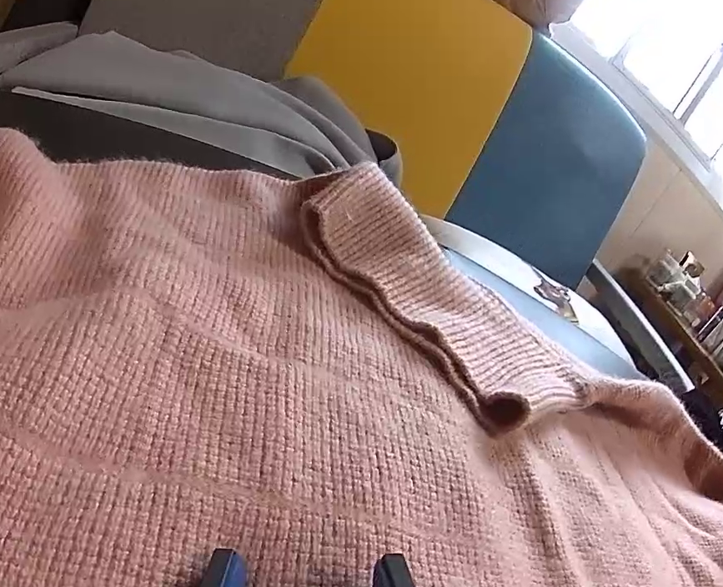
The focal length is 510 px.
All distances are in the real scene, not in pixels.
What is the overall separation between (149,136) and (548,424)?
0.34m

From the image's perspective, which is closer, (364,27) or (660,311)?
(364,27)

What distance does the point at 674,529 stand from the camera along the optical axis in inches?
9.10

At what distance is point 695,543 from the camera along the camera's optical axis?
0.752 feet

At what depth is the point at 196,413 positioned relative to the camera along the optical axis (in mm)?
147

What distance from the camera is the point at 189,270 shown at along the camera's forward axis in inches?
8.09

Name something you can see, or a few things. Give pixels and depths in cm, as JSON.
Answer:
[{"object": "pink sweater", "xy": [151, 390], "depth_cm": 14.6}, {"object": "ribbed cuff", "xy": [426, 298], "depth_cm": 26.4}]

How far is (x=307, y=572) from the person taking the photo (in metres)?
0.12

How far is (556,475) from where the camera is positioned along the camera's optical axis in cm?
21.2

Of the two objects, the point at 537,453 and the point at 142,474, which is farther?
the point at 537,453

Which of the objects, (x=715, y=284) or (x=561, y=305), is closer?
(x=561, y=305)

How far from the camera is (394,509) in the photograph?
15.0cm

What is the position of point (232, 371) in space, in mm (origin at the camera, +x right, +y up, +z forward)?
(-44, -26, 169)

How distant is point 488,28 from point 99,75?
2.165ft

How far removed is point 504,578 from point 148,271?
171 mm

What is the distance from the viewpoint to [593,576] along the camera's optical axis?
16.6 centimetres

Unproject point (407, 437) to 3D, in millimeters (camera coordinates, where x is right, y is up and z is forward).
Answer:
(17, -52, 182)

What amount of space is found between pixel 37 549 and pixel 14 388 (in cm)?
5.1
